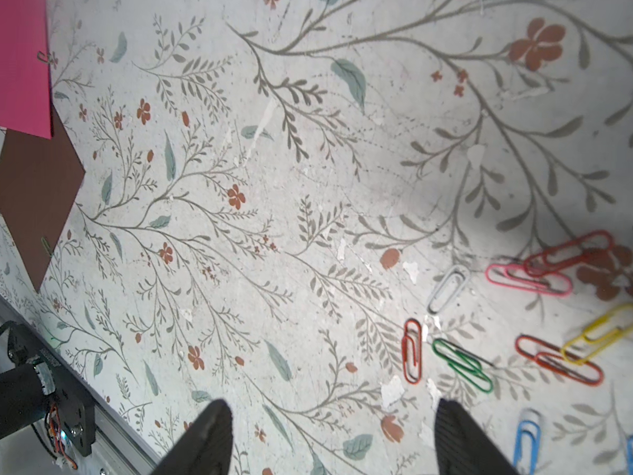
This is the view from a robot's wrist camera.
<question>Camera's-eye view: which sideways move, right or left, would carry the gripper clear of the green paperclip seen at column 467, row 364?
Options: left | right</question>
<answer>left</answer>
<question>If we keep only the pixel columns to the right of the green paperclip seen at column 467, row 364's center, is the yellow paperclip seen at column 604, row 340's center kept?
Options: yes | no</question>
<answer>yes</answer>
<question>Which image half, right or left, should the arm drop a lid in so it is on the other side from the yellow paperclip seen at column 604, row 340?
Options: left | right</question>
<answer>left</answer>
